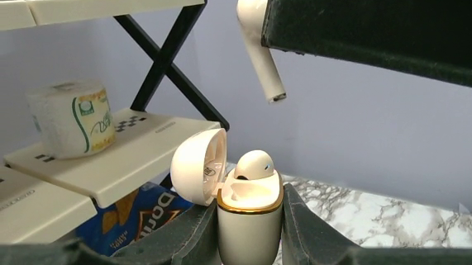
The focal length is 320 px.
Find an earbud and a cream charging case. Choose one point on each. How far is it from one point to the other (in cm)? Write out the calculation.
Earbud: pixel (252, 2), depth ~ 8.2 cm
Cream charging case: pixel (249, 205), depth ~ 10.5 cm
Gap in the image plane ~ 5.5 cm
Depth gap = 10.5 - 8.2 = 2.3 cm
Distance = sqrt(gap in the image plane**2 + depth gap**2) = sqrt(5.5**2 + 2.3**2) = 6.0 cm
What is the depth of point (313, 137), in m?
0.792
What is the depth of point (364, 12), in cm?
8.1
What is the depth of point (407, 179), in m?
0.718
